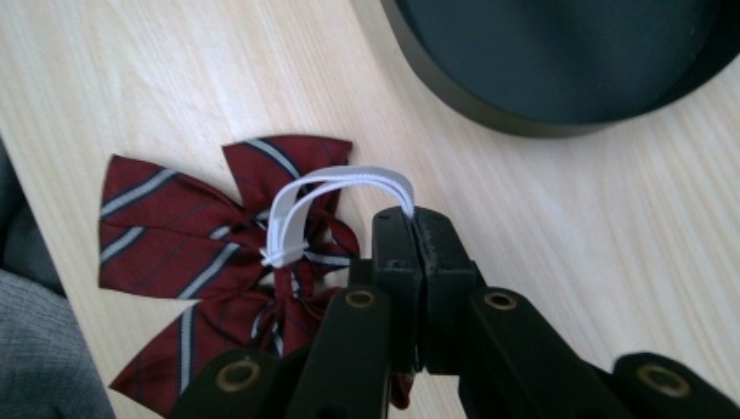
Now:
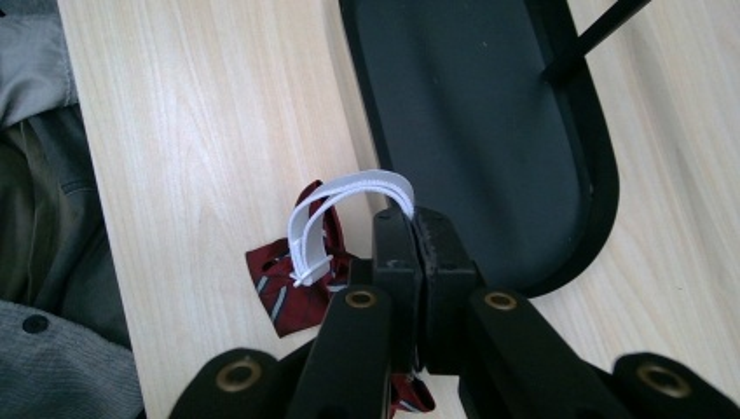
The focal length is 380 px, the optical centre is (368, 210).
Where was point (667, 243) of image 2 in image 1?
out of view
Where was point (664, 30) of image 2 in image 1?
out of view
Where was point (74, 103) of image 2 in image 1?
out of view
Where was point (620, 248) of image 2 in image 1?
out of view
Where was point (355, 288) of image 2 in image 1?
on the gripper
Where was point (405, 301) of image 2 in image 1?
on the gripper
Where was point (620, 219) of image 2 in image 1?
out of view
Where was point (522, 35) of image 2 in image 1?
out of view
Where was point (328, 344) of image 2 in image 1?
on the gripper
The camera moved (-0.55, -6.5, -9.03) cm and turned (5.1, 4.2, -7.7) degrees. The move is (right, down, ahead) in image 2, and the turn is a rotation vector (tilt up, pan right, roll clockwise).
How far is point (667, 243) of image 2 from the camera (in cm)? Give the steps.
Match in image 1: out of view, so can't triangulate
Depth ~ 28.0 cm
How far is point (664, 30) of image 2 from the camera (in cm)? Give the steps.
Match in image 1: out of view, so can't triangulate
Depth ~ 29.5 cm
